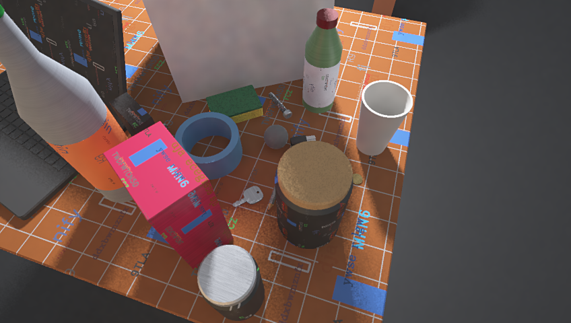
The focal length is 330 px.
Using depth, how far is the cup seen at (378, 124) from pixel (457, 114) in centimeters? Answer in a sentence.
Answer:
The distance from the cup seen at (378, 124) to pixel (457, 114) is 157.8 cm.
From the camera, how far is the plug seen at (301, 138) in centimeters? Answer in a sentence.
Answer:
The plug seen at (301, 138) appears at a camera distance of 53.7 cm.
Is it the case that pixel (319, 149) is closer to the camera than the key seen at (250, 196)? Write 1 for yes and 0 for no.
Answer:
1
